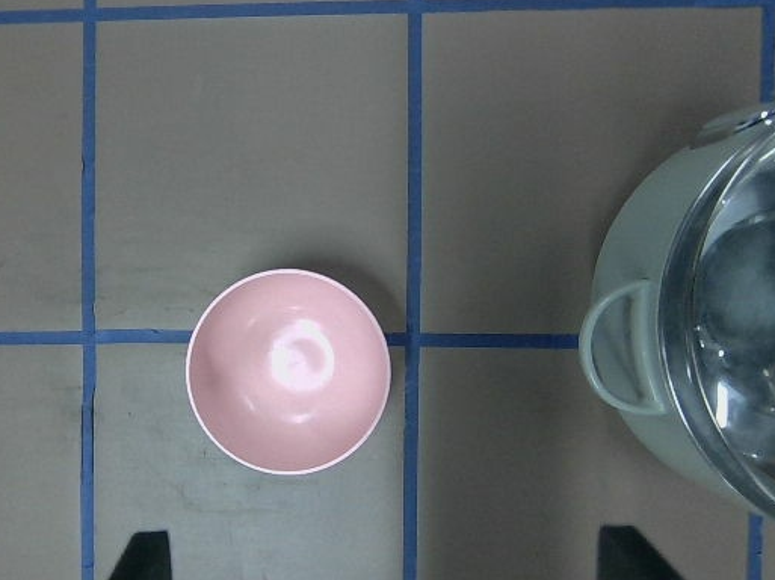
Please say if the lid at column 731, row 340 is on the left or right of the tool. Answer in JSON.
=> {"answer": "right"}
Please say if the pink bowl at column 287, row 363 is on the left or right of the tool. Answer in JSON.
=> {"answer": "left"}
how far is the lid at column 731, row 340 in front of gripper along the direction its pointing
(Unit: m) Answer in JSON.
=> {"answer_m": 0.275}
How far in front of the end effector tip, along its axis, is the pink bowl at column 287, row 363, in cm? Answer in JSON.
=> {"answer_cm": 34.3}
